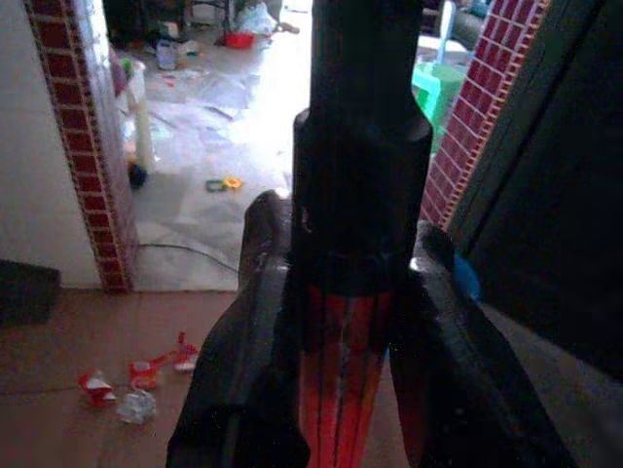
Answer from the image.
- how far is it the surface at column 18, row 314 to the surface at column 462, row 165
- 116.3 cm
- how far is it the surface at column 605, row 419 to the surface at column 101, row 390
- 118.2 cm
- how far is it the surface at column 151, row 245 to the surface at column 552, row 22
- 116.0 cm
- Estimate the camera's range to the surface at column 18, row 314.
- 94.7 cm
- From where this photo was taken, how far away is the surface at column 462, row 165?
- 104.2 cm
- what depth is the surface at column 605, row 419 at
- 97.6 cm
